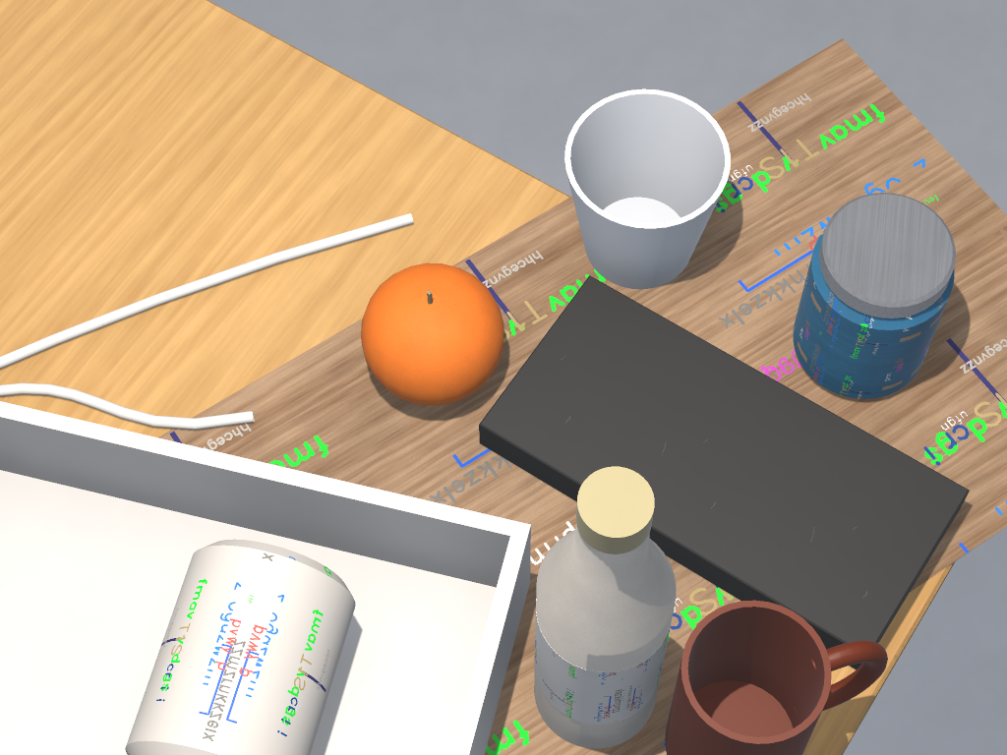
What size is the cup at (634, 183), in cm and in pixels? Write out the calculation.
True size ≈ 10.3 cm
Endpoints: (594, 268), (677, 96)
Apparent size = √((677 − 594)² + (268 − 96)²) = 191 px
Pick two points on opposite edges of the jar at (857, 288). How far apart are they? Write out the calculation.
True size ≈ 6.8 cm
Endpoints: (808, 269), (938, 321)
Apparent size = √((938 − 808)² + (321 − 269)²) = 140 px
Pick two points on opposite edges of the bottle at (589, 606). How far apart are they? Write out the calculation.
True size ≈ 5.8 cm
Endpoints: (535, 605), (673, 609)
Apparent size = √((673 − 535)² + (609 − 605)²) = 138 px
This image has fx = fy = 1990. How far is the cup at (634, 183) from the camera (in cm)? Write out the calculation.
Depth = focal length × true size / apparent size = 1990 × 10.3 / 191 = 107.3 cm
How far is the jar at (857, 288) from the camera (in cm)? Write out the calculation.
Depth = focal length × true size / apparent size = 1990 × 6.8 / 140 = 96.7 cm
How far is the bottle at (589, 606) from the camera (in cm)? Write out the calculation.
Depth = focal length × true size / apparent size = 1990 × 5.8 / 138 = 83.6 cm
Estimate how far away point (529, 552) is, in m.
0.958
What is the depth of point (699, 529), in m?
0.985
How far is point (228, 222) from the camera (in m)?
1.096
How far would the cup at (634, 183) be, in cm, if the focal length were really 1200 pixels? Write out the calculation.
Depth = focal length × true size / apparent size = 1200 × 10.3 / 191 = 64.7 cm
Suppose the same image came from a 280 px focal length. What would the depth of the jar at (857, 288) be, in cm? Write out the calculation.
Depth = focal length × true size / apparent size = 280 × 6.8 / 140 = 13.6 cm
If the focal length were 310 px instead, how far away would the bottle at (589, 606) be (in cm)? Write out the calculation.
Depth = focal length × true size / apparent size = 310 × 5.8 / 138 = 13.0 cm
